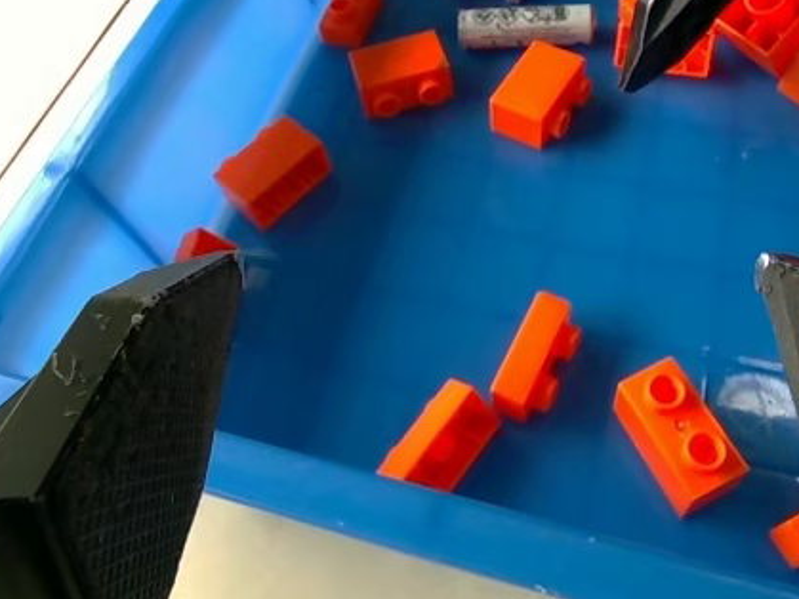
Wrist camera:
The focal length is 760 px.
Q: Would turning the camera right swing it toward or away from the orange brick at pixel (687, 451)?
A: toward
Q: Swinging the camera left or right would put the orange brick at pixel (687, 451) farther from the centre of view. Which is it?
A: left
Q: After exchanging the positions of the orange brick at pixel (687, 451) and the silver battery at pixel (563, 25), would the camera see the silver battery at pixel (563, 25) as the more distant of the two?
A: no
